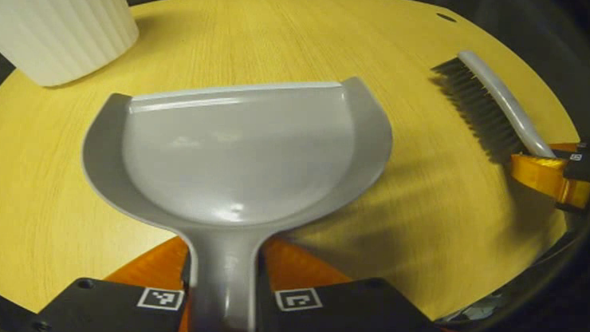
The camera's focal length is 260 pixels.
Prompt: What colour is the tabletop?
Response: The tabletop is a yellowish, light wood colour.

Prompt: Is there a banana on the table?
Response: No, there isn't.

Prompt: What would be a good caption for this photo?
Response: A robot gripper holds a dustpan over a table while another gripper holds a brush.

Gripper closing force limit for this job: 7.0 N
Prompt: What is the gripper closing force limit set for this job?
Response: The gripper closing force limit is 7.0 N.

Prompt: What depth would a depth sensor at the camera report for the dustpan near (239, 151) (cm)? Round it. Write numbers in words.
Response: Sixteen centimetres

